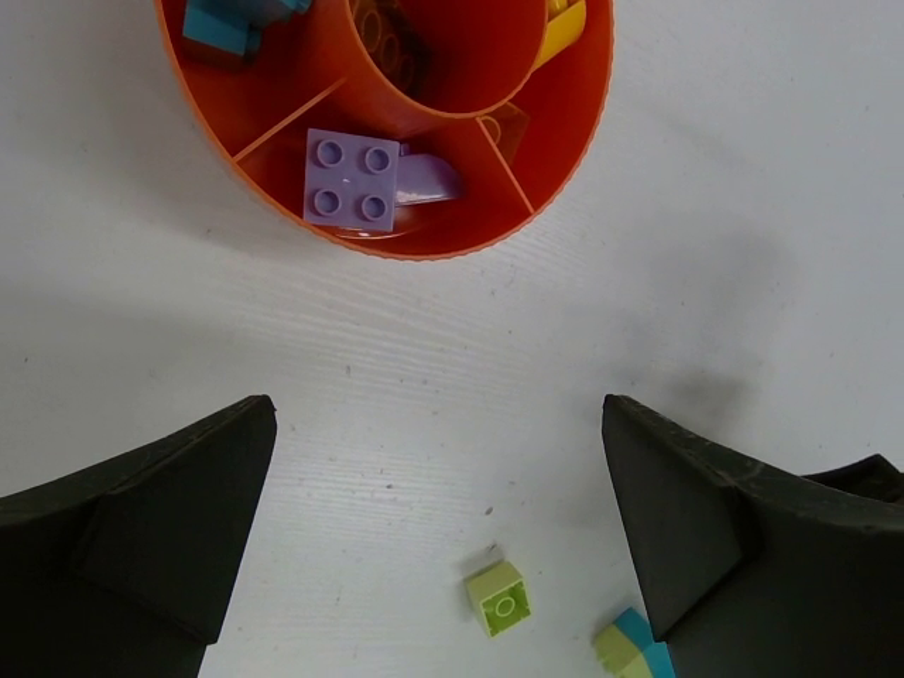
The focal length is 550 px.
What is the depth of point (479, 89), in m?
0.18
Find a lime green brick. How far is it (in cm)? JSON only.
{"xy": [497, 592], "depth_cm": 33.2}
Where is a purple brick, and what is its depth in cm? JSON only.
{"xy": [353, 170], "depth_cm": 18.9}
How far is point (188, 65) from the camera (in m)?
0.20
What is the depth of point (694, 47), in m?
0.33
